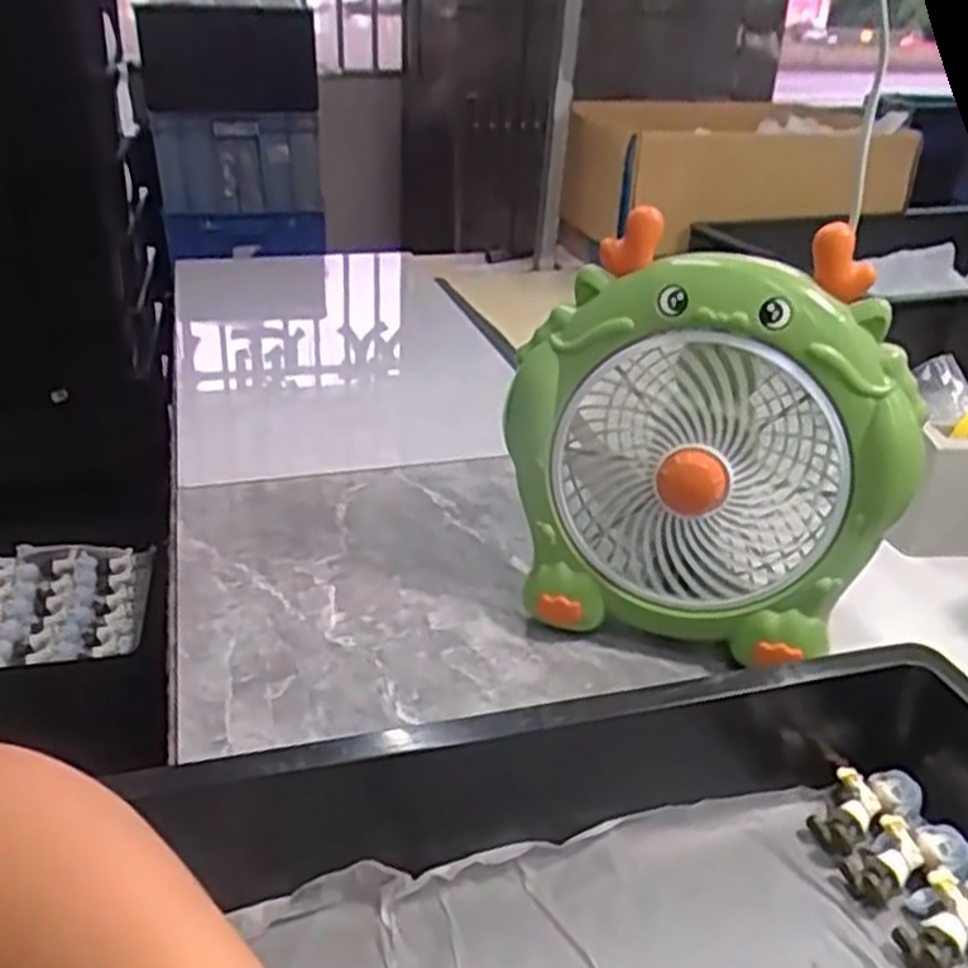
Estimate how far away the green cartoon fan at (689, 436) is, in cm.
60.5
